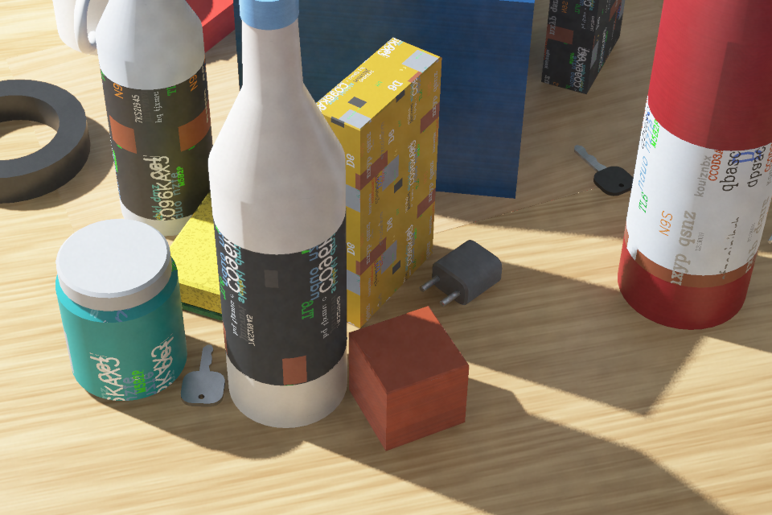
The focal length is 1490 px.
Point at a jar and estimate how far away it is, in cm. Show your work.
Position in the image: (121, 309)
Edge pixels: (109, 219), (131, 399)
Size in the image = √((131 - 109)² + (399 - 219)²) = 181 px
Physical size ≈ 11.3 cm
Depth = focal length × physical size / size in the image = 1490 × 11.3 / 181 = 93.0 cm
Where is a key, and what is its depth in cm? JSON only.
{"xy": [607, 175], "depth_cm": 109.8}
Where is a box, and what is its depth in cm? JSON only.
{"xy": [387, 169], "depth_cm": 92.3}
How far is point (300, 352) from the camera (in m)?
0.881
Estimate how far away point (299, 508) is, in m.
0.883
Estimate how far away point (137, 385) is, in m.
0.926
